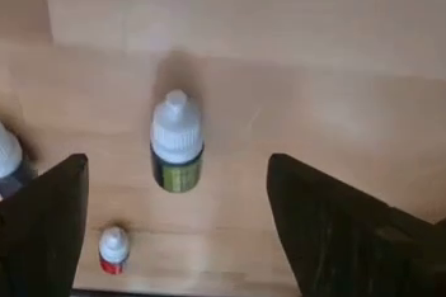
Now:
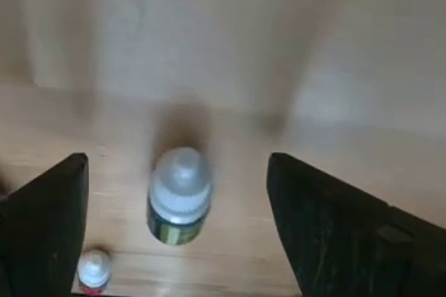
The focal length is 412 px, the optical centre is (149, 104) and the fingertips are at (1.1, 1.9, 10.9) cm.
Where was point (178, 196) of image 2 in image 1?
[174, 131]
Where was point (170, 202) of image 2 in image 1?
[168, 141]
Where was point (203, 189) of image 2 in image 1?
[196, 126]
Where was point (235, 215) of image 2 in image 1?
[240, 178]
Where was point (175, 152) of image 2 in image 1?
[170, 95]
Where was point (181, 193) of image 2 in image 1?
[176, 128]
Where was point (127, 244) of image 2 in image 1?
[142, 218]
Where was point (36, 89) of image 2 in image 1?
[54, 47]
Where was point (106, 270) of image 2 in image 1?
[124, 244]
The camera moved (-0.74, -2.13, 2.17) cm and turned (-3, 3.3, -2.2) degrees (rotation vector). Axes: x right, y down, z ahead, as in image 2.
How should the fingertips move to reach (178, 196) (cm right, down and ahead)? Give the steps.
Match in image 1: (174, 131)
Lens distortion: small
Corrected for the turn = (174, 131) rotated by (3, -3.3, 2.2) degrees = (150, 110)
Shift in y = 110 - 196 = -86 px
Pixels from centre = 110 - 104 = 6 px
Depth = (focal length * move down - pixels from centre * move ahead) / shift = (412 * (-2.13) - 6 * 2.17) / (-86) = (-877.56 - 13.02) / (-86) = -890.58 / (-86) = 10.4 cm
Right of the camera = (x - centre x) * depth / focal length = (178 - 149) * 10.4 / 412 = 0.7 cm
Down from the camera = (y - centre y) * depth / focal length = (196 - 104) * 10.4 / 412 = 2.3 cm
Offset = (right, down, depth) - fingertips = (0.7, 2.3, 10.4) - (1.1, 1.9, 10.9) = (-0.4, 0.4, -0.5) cm
Is that point where the fingertips would close? yes
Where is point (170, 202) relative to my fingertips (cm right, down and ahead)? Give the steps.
Match in image 1: (168, 141)
Lens distortion: small
Corrected for the turn = (168, 141) rotated by (3, -3.3, 2.2) degrees = (143, 120)
Shift in y = 120 - 202 = -82 px
Pixels from centre = 120 - 104 = 16 px
Depth = (focal length * move down - pixels from centre * move ahead) / shift = (412 * (-2.13) - 16 * 2.17) / (-82) = (-877.56 - 34.72) / (-82) = -912.28 / (-82) = 11.1 cm
Right of the camera = (x - centre x) * depth / focal length = (170 - 149) * 11.1 / 412 = 0.6 cm
Down from the camera = (y - centre y) * depth / focal length = (202 - 104) * 11.1 / 412 = 2.6 cm
Offset = (right, down, depth) - fingertips = (0.6, 2.6, 11.1) - (1.1, 1.9, 10.9) = (-0.5, 0.7, 0.2) cm
Is that point where the fingertips would close? yes
